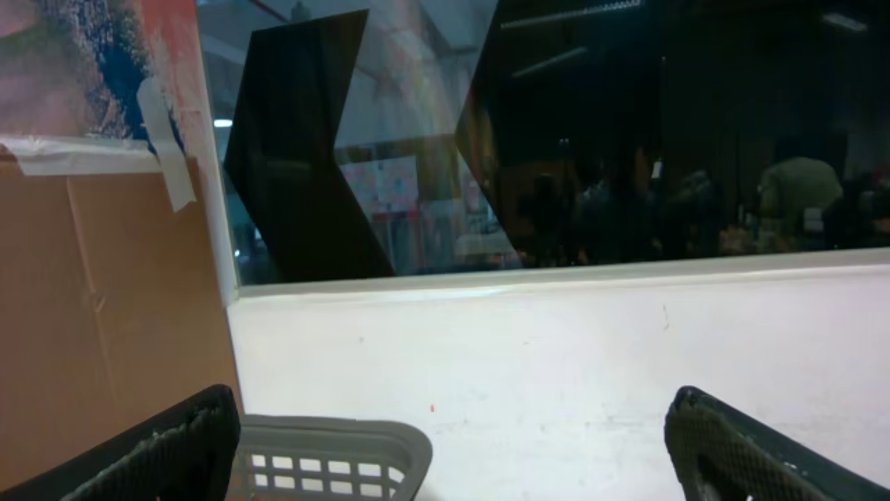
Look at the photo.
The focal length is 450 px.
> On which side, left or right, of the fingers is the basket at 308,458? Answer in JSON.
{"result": "left"}
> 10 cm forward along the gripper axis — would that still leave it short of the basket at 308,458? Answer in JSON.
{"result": true}
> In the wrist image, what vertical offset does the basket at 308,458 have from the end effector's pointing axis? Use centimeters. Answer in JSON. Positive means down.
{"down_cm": 33.0}
